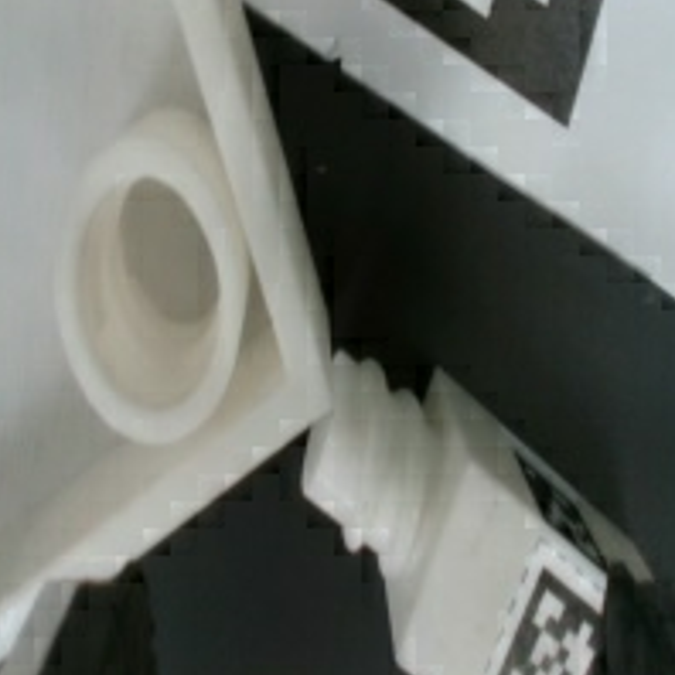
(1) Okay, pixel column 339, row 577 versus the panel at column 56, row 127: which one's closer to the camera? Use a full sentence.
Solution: Comparing pixel column 339, row 577 and the panel at column 56, row 127, the smaller distance from the camera belongs to the panel at column 56, row 127.
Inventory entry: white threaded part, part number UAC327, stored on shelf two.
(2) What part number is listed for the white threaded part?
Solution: The listed part number is UAC327.
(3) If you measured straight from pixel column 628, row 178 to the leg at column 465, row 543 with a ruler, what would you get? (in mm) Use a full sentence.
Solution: From pixel column 628, row 178 to the leg at column 465, row 543 it is 65 mm.
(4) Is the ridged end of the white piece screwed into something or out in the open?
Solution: The ridged end is out in the open, not screwed into anything.
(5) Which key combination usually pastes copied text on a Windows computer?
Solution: Ctrl and V
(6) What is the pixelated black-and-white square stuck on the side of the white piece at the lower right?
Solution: It is a printed marker tag, the kind a camera can read.
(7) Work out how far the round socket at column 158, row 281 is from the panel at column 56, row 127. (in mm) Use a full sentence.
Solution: The 3D distance between the round socket at column 158, row 281 and the panel at column 56, row 127 comes to 29 mm.
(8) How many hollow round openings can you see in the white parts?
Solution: Just one.
